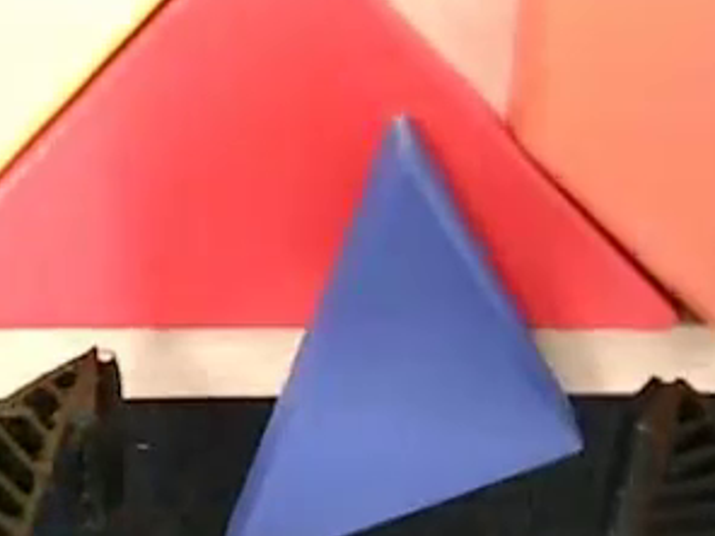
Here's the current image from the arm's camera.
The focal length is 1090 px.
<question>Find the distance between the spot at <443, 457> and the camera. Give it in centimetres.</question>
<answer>approx. 14 centimetres</answer>
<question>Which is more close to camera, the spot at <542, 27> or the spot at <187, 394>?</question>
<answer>the spot at <542, 27></answer>
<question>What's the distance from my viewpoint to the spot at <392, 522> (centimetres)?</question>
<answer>approx. 17 centimetres</answer>
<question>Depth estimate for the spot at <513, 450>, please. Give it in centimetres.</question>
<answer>approx. 14 centimetres</answer>
